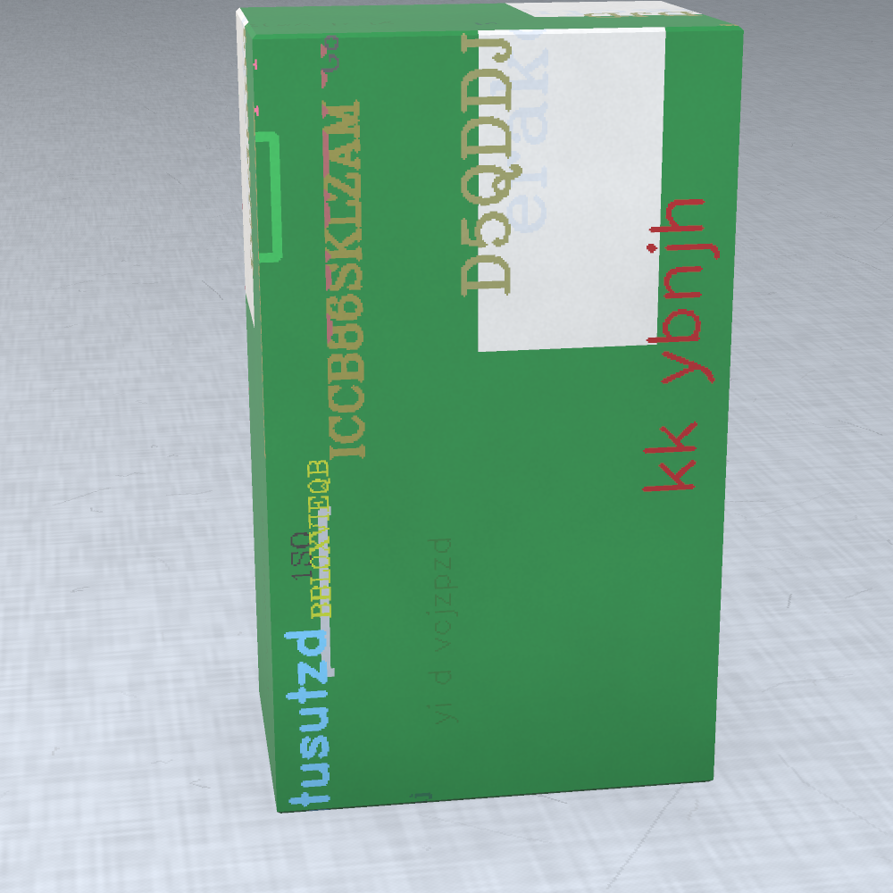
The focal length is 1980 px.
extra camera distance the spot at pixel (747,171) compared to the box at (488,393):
30.7 inches
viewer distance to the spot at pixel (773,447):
25.4 inches
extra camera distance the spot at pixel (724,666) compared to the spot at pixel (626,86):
4.1 inches
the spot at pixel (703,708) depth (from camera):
16.2 inches
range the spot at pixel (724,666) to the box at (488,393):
4.9 inches
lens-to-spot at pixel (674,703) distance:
16.2 inches
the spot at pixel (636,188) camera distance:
14.9 inches
